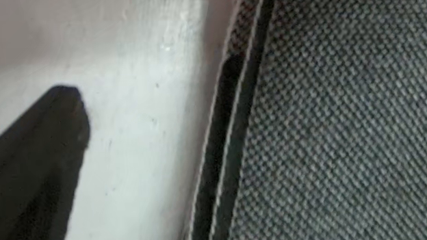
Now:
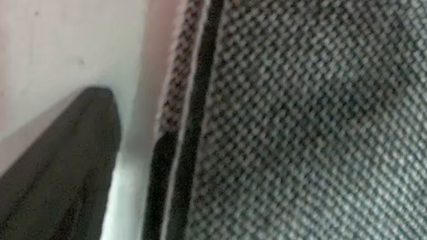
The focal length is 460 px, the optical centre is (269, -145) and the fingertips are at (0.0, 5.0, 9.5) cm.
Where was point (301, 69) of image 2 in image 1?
[341, 8]
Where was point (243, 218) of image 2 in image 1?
[291, 126]
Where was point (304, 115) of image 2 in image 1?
[342, 47]
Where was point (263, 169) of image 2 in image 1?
[308, 87]
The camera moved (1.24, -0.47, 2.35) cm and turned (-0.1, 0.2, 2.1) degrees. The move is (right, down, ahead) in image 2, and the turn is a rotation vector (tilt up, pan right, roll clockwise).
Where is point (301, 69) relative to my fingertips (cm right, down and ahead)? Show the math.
In image 1: (341, 8)
Lens distortion: small
Without the rotation = (341, 8) rotated by (0.1, -0.2, -2.1) degrees = (345, 4)
Shift in y = 4 - 69 = -65 px
Pixels from centre = 4 - (-145) = 149 px
Depth = (focal length × move down - pixels from centre × move ahead) / shift = (460 × (-0.47) - 149 × 2.35) / (-65) = (-216.2 - 350.15) / (-65) = -566.35 / (-65) = 8.7 cm
Right of the camera ≈ 0.6 cm
Down from the camera ≈ 3.8 cm
From the fingertips = (right, down, depth) - fingertips = (0.6, 3.8, 8.7) - (0.0, 5.0, 9.5) = (0.6, -1.2, -0.8) cm
Would closing now pinch that exact spot? maybe
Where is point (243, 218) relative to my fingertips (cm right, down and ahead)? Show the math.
In image 1: (291, 126)
Lens distortion: small
Without the rotation = (291, 126) rotated by (0.1, -0.2, -2.1) degrees = (299, 124)
Shift in y = 124 - 218 = -94 px
Pixels from centre = 124 - (-145) = 269 px
Depth = (focal length × move down - pixels from centre × move ahead) / shift = (460 × (-0.47) - 269 × 2.35) / (-94) = (-216.2 - 632.15) / (-94) = -848.35 / (-94) = 9.0 cm
Right of the camera ≈ -0.5 cm
Down from the camera ≈ 6.7 cm
From the fingertips = (right, down, depth) - fingertips = (-0.5, 6.7, 9.0) - (0.0, 5.0, 9.5) = (-0.5, 1.7, -0.5) cm
Would closing now pinch that exact spot? maybe
